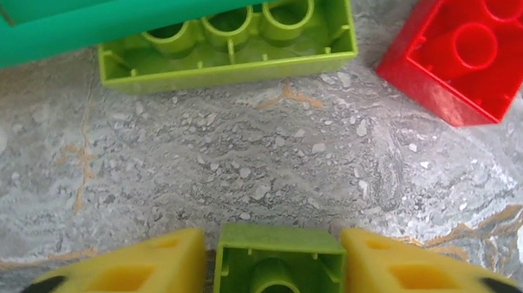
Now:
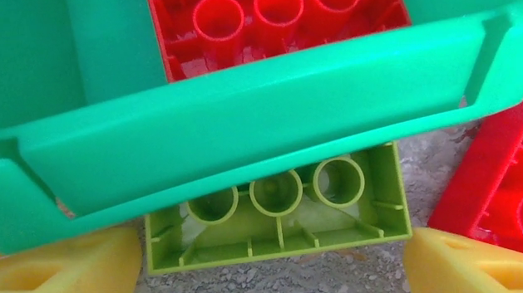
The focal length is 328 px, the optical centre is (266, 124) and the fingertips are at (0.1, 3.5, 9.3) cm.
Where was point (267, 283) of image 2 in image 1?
[226, 126]
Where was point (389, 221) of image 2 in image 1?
[336, 41]
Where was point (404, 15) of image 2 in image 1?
out of view
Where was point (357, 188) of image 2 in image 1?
[305, 9]
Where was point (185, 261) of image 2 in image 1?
[136, 72]
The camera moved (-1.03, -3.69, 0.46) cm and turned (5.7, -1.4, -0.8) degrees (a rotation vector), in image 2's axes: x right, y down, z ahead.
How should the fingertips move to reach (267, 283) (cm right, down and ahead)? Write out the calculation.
In image 1: (226, 126)
Lens distortion: small
With the camera's turn undone = (226, 126) rotated by (-5.7, 1.4, 0.8) degrees = (234, 158)
Disparity in y = 158 − 283 = -125 px
Pixels from centre = 158 − 124 = 34 px
Depth = (focal length × move down − pixels from centre × move ahead) / disparity = (328 × (-3.69) − 34 × 0.46) / (-125) = (-1210.32 − 15.64) / (-125) = -1225.96 / (-125) = 9.8 cm
Right of the camera = (x − centre x) × depth / focal length = (267 − 266) × 9.8 / 328 = 0.0 cm
Down from the camera = (y − centre y) × depth / focal length = (283 − 124) × 9.8 / 328 = 4.8 cm
Offset = (right, down, depth) − fingertips = (0.0, 4.8, 9.8) − (0.1, 3.5, 9.3) = (-0.1, 1.3, 0.5) cm
Between the fingers? maybe
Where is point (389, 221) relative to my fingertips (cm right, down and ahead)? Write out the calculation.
In image 1: (336, 41)
Lens distortion: small
With the camera's turn undone = (336, 41) rotated by (-5.7, 1.4, 0.8) degrees = (344, 76)
Disparity in y = 76 − 221 = -145 px
Pixels from centre = 76 − 124 = -48 px
Depth = (focal length × move down − pixels from centre × move ahead) / disparity = (328 × (-3.69) − (-48) × 0.46) / (-145) = (-1210.32 − (-22.08)) / (-145) = -1188.24 / (-145) = 8.2 cm
Right of the camera = (x − centre x) × depth / focal length = (389 − 266) × 8.2 / 328 = 3.1 cm
Down from the camera = (y − centre y) × depth / focal length = (221 − 124) × 8.2 / 328 = 2.4 cm
Offset = (right, down, depth) − fingertips = (3.1, 2.4, 8.2) − (0.1, 3.5, 9.3) = (3.0, -1.1, -1.1) cm
Between the fingers? maybe
